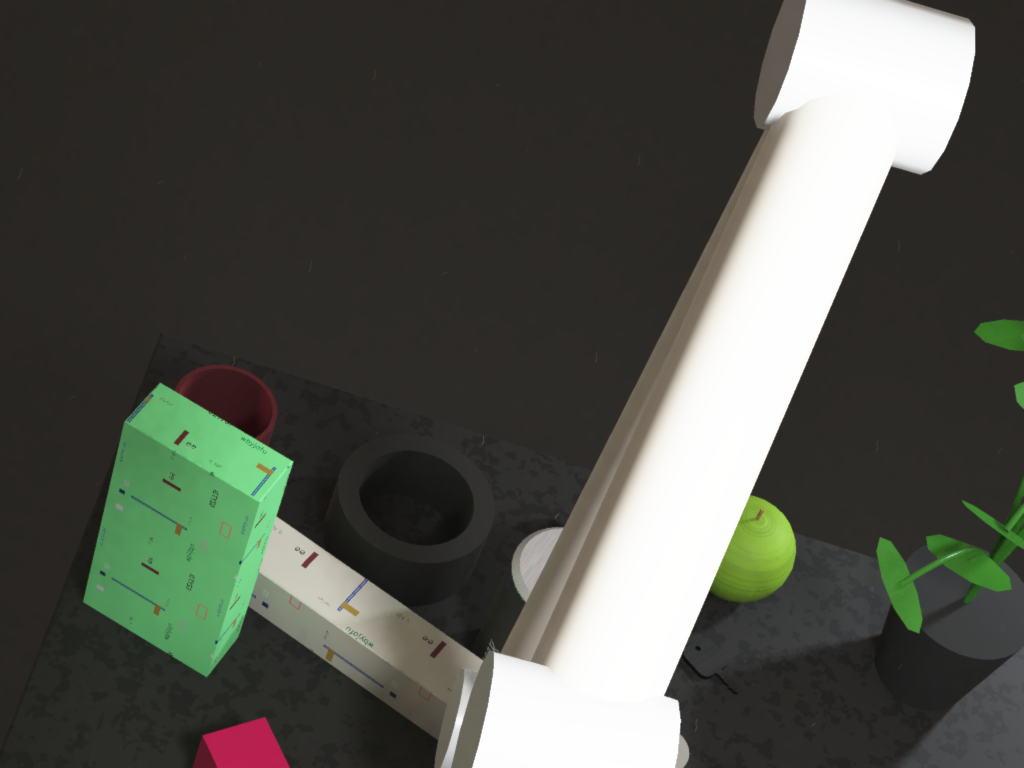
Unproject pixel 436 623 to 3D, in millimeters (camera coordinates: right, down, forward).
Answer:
(-48, 154, 1630)

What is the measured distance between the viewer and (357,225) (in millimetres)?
3042

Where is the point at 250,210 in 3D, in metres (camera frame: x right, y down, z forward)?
(-0.310, -0.206, 3.013)

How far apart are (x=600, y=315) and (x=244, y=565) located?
160.3 centimetres

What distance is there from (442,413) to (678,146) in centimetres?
59.8

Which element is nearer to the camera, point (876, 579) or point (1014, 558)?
point (876, 579)

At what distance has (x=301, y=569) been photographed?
158.1 cm

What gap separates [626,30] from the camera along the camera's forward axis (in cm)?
340.3

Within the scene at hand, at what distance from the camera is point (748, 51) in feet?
11.288

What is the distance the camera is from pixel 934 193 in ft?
10.997

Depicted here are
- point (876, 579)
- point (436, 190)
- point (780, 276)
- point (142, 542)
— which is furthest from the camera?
point (436, 190)

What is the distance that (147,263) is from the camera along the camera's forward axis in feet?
9.571

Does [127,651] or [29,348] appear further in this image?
[29,348]

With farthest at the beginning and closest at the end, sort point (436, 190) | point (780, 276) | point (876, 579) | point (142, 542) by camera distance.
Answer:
point (436, 190), point (876, 579), point (142, 542), point (780, 276)

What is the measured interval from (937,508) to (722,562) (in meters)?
1.380

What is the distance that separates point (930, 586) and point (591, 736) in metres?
0.830

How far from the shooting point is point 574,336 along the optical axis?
118.80 inches

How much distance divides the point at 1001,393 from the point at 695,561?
2.321 metres

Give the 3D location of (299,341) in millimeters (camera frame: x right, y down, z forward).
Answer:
(-243, -49, 2901)

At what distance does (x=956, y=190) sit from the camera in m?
3.367

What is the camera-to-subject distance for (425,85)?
10.601 feet

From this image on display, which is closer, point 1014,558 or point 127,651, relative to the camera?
point 127,651

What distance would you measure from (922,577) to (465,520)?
299 mm
